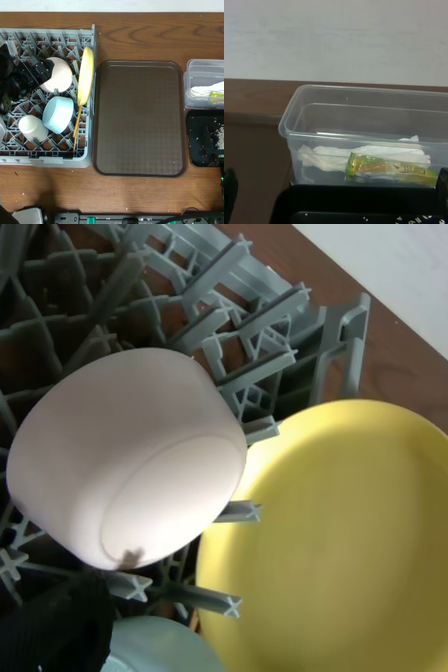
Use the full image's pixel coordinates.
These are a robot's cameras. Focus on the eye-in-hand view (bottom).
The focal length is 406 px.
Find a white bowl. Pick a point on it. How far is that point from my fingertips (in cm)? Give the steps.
Where the fingertips would meet: at (280, 591), depth ≈ 9.5 cm
White bowl: at (120, 454), depth ≈ 16.3 cm
Forward = object depth − fingertip depth = 16.3 − 9.5 = 6.8 cm
Right of the fingertips ≈ -6.5 cm
Down from the fingertips ≈ -3.1 cm
Distance = √(forward² + right² + down²) = √(6.8² + (-6.5)² + (-3.1)²) = 9.9 cm
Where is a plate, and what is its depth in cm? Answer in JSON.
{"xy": [369, 524], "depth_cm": 24.5}
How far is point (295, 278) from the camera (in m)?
0.422
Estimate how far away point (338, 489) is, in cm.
26.5
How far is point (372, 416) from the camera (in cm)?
25.2
